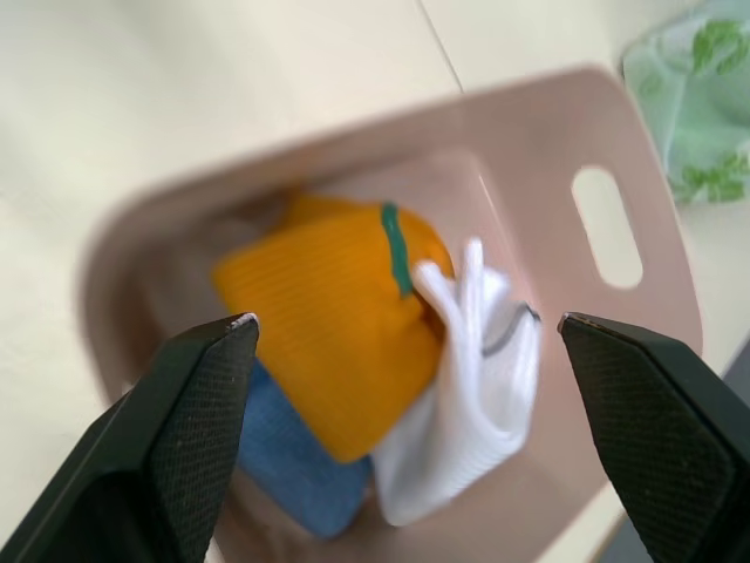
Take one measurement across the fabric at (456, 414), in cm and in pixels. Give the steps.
True size ≈ 10.1 cm
Opposite edges: (434, 510), (490, 269)
Size in the image = √((490 − 434)² + (510 − 269)²) = 247 px
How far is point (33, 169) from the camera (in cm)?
17.3
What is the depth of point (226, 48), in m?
0.212
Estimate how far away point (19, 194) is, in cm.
17.0
